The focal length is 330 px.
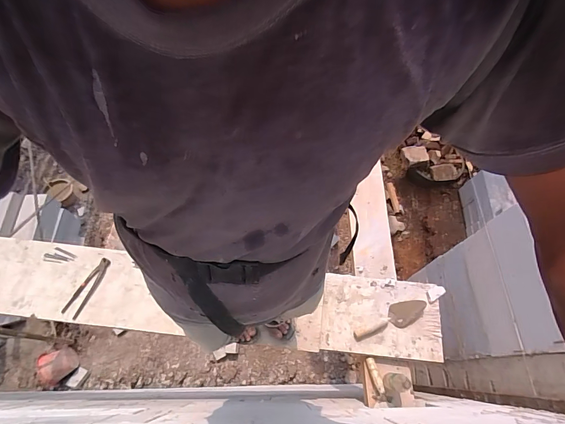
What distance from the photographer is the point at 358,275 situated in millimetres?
1544

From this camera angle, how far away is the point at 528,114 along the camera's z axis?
22.7 cm

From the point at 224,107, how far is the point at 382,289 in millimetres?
1398

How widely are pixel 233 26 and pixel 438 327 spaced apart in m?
1.53

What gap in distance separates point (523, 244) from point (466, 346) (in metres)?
0.64

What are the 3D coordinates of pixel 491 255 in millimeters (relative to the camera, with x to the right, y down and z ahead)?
(851, 176, 1347)

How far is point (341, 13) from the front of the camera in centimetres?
16.5

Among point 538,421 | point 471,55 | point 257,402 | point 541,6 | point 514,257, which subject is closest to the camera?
point 541,6

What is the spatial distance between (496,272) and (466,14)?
4.587ft

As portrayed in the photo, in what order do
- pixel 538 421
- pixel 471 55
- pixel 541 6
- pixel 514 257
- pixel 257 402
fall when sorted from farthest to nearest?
pixel 257 402, pixel 514 257, pixel 538 421, pixel 471 55, pixel 541 6

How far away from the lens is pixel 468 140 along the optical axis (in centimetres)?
26.4

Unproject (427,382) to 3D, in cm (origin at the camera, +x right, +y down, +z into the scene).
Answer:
(85.5, 100.9, 195.4)

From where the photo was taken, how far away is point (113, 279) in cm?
140.9

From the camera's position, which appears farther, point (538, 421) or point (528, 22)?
point (538, 421)

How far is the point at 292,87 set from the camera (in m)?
0.19

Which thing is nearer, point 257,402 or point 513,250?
point 513,250

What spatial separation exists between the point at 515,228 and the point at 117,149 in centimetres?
139.1

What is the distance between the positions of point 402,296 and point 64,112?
4.813 feet

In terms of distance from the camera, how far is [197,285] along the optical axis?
36.2 centimetres

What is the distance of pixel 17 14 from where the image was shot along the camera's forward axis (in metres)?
0.15

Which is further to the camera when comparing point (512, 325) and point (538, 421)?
point (512, 325)

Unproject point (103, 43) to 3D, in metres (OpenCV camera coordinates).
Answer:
(-0.084, -0.080, 0.159)

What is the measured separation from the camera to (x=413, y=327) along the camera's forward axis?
4.580 feet
